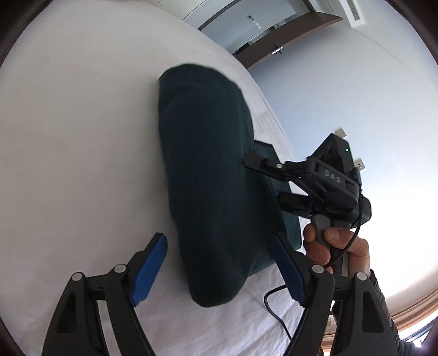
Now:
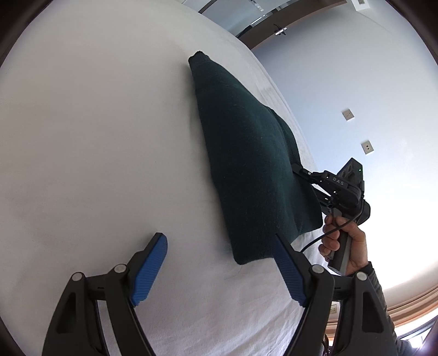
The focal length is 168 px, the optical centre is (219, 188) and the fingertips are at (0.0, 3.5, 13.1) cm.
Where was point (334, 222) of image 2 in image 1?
[320, 237]
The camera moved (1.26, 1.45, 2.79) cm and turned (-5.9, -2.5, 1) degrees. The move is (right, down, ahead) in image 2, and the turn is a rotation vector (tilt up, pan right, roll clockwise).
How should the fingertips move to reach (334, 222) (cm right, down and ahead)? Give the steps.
Match in image 1: (320, 237)
Lens distortion: too large to triangulate
Estimated depth ≈ 23.6 cm
Right of the camera ≈ 20.0 cm
Down from the camera ≈ 5.9 cm
From the fingertips = (right, down, depth) - fingertips = (20.0, 5.9, 23.6) - (0.0, 3.5, 13.1) = (20.0, 2.4, 10.5) cm
Between the fingers? no
